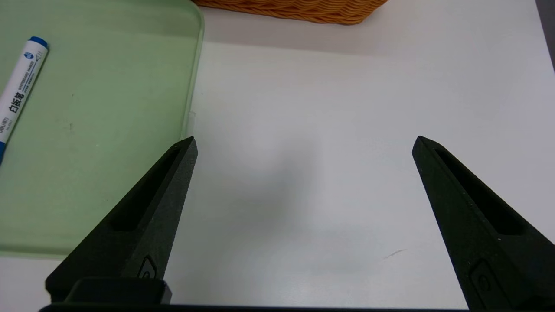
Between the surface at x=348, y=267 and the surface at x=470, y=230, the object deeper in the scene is the surface at x=348, y=267.
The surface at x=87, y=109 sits 26.8 cm from the camera.
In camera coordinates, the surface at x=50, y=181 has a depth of 24.5 cm.
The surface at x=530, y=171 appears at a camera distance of 28.6 cm.
